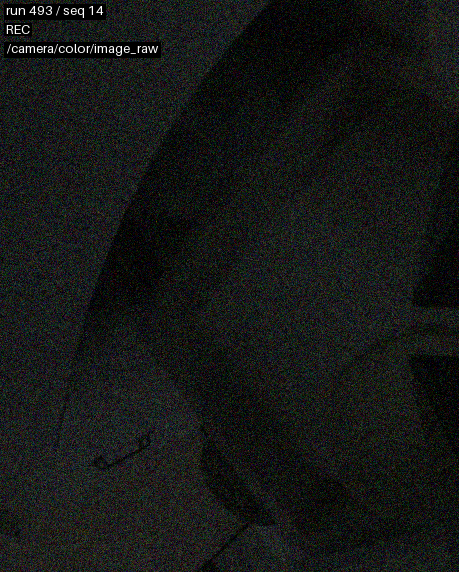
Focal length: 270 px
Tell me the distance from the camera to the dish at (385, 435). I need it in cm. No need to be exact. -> about 10 cm
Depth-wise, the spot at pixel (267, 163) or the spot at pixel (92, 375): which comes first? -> the spot at pixel (267, 163)
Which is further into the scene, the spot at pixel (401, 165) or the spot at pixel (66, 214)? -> the spot at pixel (401, 165)
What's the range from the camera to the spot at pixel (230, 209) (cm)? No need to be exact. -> about 17 cm
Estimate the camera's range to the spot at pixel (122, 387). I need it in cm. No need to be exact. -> about 23 cm
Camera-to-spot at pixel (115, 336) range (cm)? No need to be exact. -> about 22 cm
